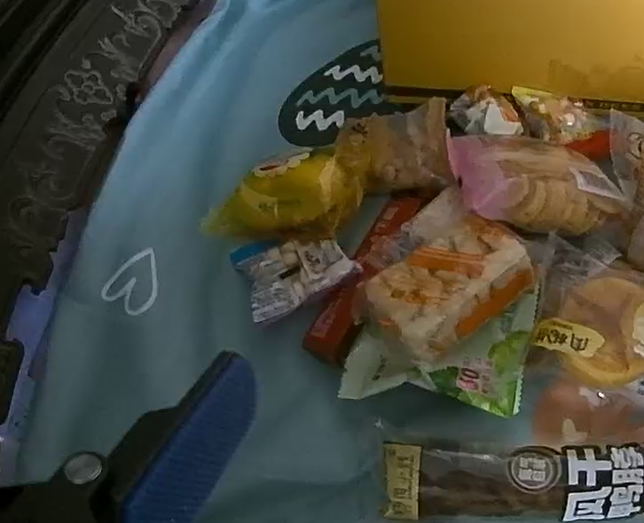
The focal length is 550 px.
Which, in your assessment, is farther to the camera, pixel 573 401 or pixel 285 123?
pixel 285 123

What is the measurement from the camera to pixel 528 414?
0.877ft

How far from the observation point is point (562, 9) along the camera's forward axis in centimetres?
28.3

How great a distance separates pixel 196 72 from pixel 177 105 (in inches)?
1.58

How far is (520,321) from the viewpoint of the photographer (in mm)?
264

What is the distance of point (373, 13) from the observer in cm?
45.5

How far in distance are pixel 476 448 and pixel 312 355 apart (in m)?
0.11

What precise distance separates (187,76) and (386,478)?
0.35 meters

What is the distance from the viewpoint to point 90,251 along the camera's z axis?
36.4 cm

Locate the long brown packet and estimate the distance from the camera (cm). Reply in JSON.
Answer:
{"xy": [529, 481], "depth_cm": 23.1}

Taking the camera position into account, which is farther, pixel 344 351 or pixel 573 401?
pixel 344 351

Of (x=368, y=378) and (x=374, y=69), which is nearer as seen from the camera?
(x=368, y=378)

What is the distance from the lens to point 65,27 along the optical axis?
1.171 feet

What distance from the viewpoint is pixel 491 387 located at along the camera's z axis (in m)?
0.26

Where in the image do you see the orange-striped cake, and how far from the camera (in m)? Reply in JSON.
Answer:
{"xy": [444, 282], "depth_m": 0.260}

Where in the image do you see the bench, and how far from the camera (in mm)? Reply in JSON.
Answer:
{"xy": [264, 522], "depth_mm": 272}

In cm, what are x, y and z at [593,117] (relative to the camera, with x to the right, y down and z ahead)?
(18.2, -9.8, 32.9)

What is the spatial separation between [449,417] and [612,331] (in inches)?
3.84

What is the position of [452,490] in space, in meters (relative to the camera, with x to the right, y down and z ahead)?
(0.056, 0.110, 0.240)

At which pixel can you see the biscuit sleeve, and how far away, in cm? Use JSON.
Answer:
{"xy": [538, 189], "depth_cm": 27.4}

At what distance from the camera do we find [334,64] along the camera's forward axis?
1.429 feet
